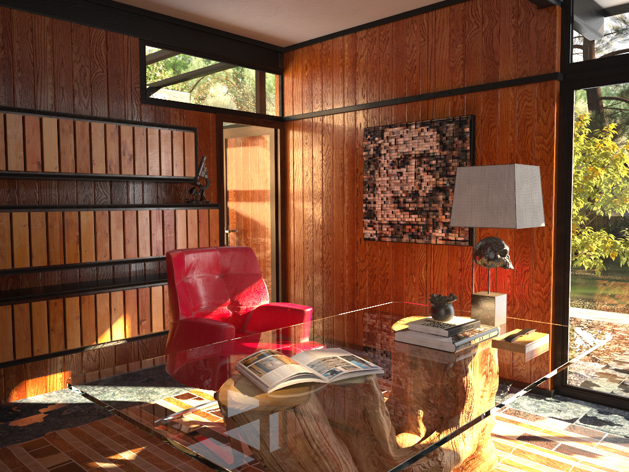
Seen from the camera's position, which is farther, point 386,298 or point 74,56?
point 386,298

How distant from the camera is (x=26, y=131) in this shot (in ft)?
10.0

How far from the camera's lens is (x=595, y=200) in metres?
3.21

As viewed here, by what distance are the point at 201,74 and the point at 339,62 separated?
1107mm

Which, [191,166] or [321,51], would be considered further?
[321,51]

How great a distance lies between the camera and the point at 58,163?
3.21 m

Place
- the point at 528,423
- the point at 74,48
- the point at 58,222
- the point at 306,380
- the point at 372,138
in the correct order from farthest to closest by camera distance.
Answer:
the point at 372,138 > the point at 74,48 > the point at 58,222 > the point at 528,423 > the point at 306,380

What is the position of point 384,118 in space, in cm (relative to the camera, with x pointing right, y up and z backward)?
(53, 89, -413)

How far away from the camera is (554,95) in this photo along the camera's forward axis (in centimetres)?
327

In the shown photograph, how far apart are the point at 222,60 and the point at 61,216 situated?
75.3 inches

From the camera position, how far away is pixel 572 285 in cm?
332

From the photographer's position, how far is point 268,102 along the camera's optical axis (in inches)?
188

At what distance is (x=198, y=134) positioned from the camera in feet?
13.9

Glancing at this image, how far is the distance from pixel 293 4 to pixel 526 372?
2967 millimetres

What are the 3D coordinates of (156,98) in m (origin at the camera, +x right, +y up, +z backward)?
(-1.16, 1.01, -3.99)

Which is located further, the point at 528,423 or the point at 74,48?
the point at 74,48

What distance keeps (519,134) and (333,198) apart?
5.30ft

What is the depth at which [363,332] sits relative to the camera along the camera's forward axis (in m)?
2.40

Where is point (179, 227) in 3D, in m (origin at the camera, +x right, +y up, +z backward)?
(-0.94, 0.06, -3.78)

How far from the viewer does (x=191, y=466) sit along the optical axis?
2.49 metres

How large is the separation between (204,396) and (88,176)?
7.18 ft

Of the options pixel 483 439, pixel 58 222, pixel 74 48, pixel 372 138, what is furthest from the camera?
pixel 372 138

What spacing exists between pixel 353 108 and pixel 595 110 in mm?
1766
